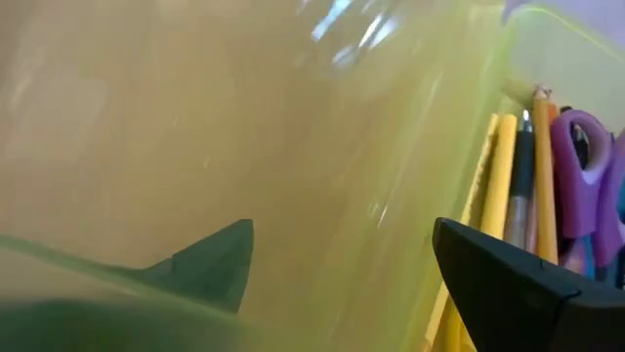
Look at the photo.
If I'm looking through this camera, how far away is pixel x=540, y=134?
=> 16.8 centimetres
How far is pixel x=78, y=154 from pixel x=206, y=259?
=> 9.5 centimetres
Can you see whether pixel x=532, y=246 or pixel x=206, y=259 is farther from the camera?
=> Pixel x=532, y=246
Where along the depth axis is pixel x=208, y=222, counting from the camera?
=> 13.5 centimetres
